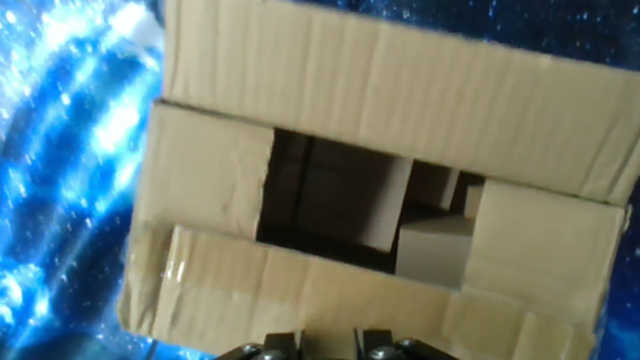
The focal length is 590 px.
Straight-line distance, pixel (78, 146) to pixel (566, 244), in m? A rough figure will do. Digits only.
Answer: 0.33
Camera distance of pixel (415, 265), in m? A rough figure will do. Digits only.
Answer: 0.33
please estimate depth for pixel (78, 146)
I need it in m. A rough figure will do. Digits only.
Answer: 0.42
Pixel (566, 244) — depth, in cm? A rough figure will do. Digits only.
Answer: 24
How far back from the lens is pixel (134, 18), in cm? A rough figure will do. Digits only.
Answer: 40
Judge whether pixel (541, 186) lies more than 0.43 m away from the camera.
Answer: No
